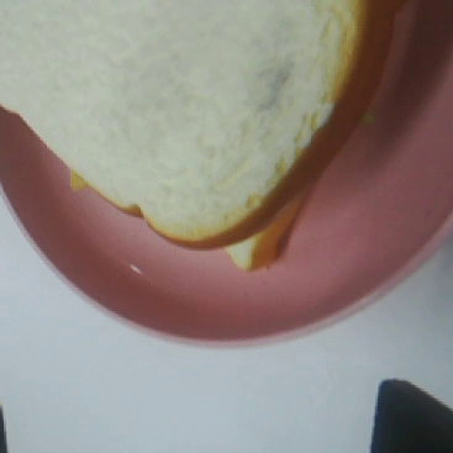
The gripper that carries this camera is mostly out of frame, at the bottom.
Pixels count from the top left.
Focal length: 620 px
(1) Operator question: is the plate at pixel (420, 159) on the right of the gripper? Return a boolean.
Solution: true
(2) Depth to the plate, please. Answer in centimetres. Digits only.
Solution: 18.6
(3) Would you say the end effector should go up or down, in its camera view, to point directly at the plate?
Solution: up
